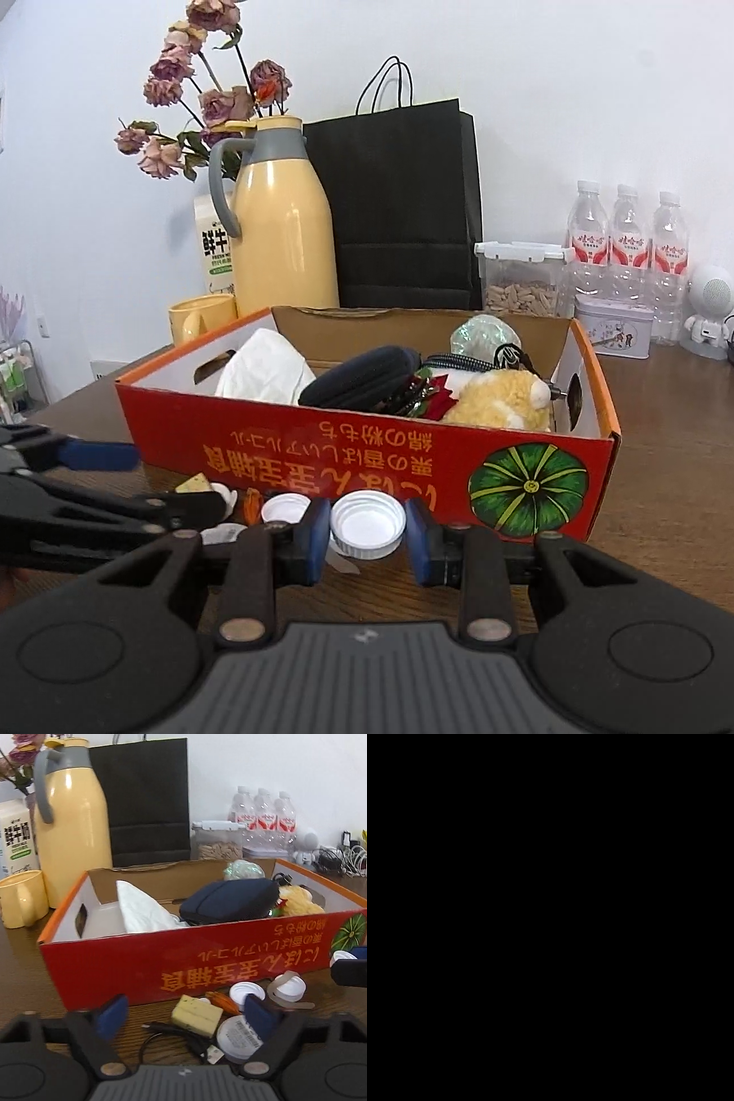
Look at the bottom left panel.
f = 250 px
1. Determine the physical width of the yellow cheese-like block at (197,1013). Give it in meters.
About 0.032 metres.
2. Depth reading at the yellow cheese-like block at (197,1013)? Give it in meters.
About 0.161 metres.
